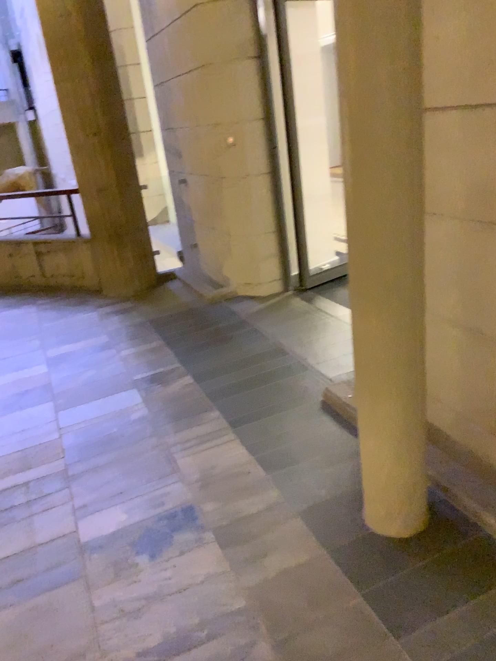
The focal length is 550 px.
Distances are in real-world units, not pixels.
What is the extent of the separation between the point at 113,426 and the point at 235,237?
208 centimetres

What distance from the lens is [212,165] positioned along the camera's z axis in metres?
4.24

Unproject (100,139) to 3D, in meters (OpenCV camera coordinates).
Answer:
(-1.19, -1.49, 4.46)

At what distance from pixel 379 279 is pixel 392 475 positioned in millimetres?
666

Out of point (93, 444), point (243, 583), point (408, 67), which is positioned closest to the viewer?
point (408, 67)

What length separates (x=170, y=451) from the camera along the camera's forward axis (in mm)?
2506

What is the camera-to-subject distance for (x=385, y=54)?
1.34m

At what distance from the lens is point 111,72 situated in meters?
4.39

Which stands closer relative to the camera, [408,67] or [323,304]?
[408,67]

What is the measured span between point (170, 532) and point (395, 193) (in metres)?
1.42

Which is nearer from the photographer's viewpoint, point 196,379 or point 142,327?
point 196,379

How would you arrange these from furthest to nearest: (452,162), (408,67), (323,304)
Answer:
1. (323,304)
2. (452,162)
3. (408,67)

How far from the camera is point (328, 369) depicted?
120 inches

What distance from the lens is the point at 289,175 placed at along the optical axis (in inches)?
163

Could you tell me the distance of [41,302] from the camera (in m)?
4.91

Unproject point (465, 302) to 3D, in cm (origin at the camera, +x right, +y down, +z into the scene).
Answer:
(83, -8, 208)

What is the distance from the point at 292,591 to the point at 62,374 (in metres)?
2.25

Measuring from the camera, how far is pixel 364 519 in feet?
6.21

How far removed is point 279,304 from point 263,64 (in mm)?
1711

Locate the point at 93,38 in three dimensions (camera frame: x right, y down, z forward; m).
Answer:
(-1.19, -2.21, 4.26)

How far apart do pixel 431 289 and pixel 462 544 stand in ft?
3.04

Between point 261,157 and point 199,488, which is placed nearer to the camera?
point 199,488

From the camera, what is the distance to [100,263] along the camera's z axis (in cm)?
485
